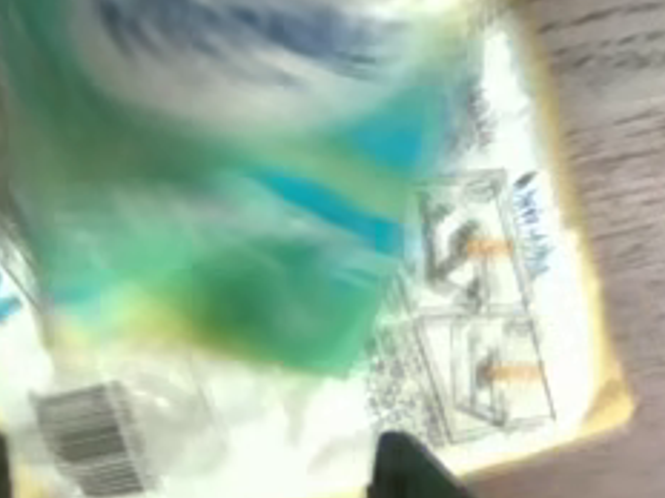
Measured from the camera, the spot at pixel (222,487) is 19 centimetres away.
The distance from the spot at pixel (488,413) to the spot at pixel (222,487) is 5 centimetres.
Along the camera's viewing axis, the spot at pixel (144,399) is 17 centimetres out.
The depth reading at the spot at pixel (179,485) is 19 centimetres.
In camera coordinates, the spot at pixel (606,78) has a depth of 17 centimetres.
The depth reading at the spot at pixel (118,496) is 19 centimetres.
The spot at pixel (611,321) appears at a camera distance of 21 centimetres.
